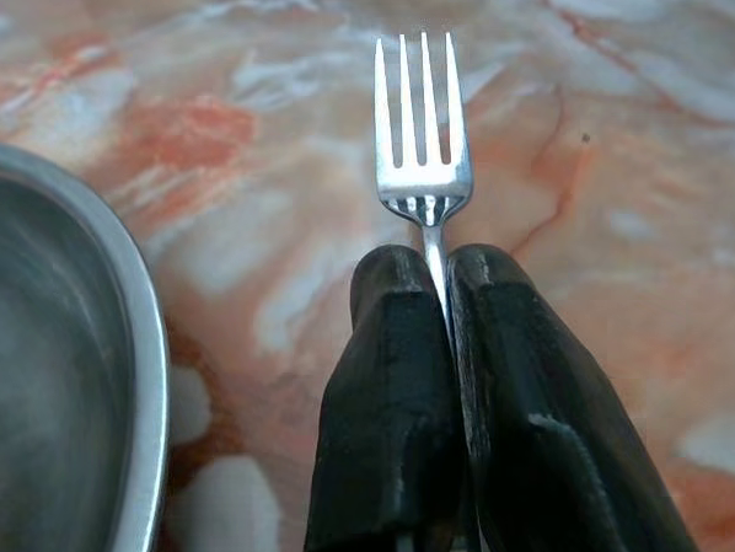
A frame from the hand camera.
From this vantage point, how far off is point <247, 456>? I'd estimate 0.109 meters.
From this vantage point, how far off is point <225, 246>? I'd estimate 0.144 meters.
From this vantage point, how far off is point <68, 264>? I'd estimate 0.117 meters.
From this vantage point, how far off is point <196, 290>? I'd estimate 0.135 meters.
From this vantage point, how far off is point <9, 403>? I'd estimate 0.115 meters.
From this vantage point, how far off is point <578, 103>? I'd estimate 0.187 meters.
